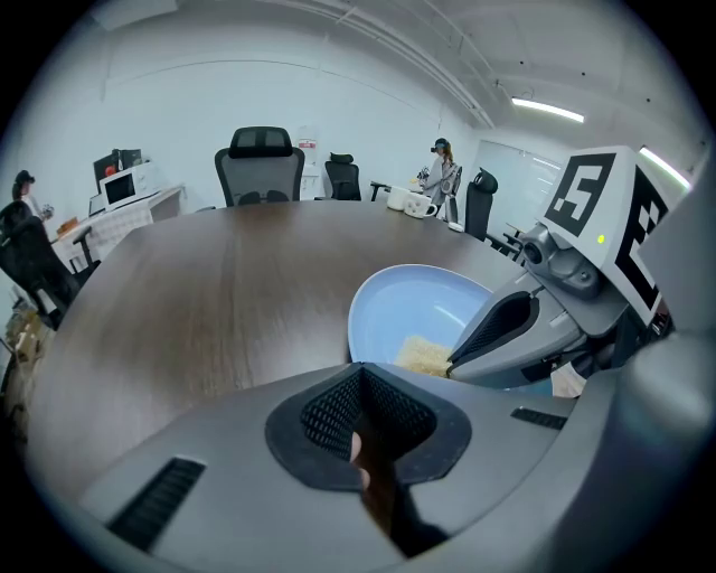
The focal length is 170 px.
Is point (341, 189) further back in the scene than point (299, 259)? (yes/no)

yes

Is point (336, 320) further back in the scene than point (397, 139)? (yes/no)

no

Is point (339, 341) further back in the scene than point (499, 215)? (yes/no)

no

